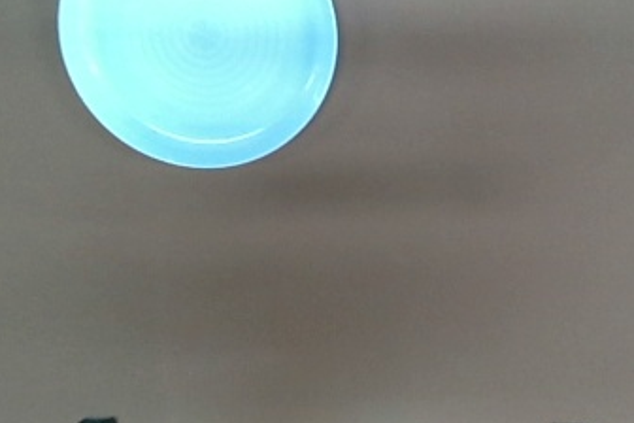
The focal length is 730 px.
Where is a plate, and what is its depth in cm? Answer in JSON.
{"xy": [199, 36], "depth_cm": 50.9}
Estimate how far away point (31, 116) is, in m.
0.52
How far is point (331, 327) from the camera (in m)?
0.60
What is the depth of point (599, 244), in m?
0.59
